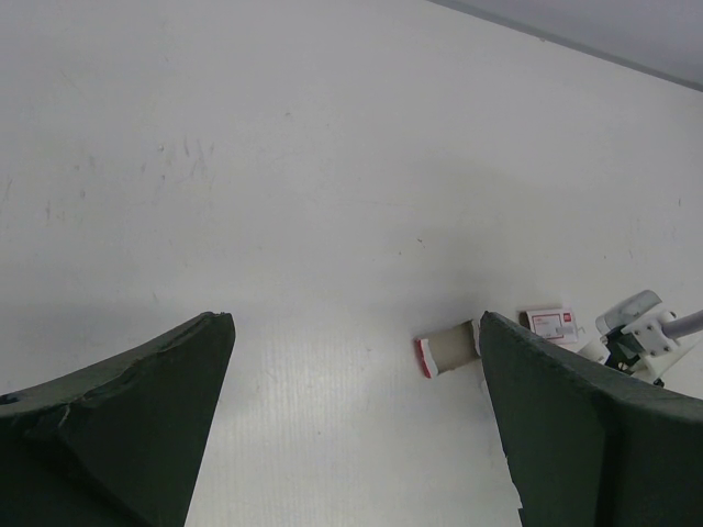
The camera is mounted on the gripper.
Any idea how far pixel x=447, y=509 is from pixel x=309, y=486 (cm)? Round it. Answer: 14
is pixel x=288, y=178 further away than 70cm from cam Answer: no
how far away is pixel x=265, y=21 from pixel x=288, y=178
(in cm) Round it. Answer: 16
